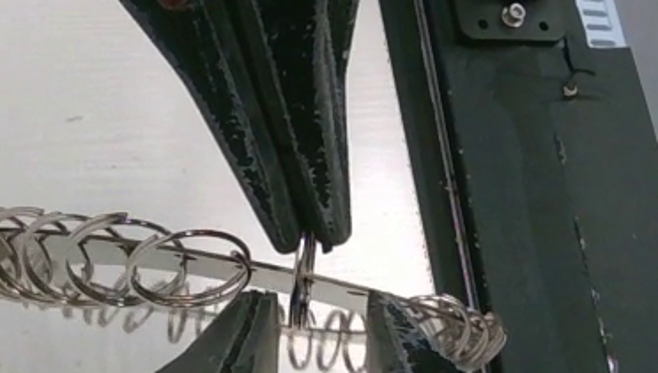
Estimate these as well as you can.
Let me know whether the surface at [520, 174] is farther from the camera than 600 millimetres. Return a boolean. False
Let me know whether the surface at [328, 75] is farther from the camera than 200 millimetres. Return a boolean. False
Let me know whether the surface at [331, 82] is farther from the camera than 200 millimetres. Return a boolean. False
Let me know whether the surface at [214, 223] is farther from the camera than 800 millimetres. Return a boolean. False
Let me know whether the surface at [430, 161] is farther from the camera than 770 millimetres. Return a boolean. False
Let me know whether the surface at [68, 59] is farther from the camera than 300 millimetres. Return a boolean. True
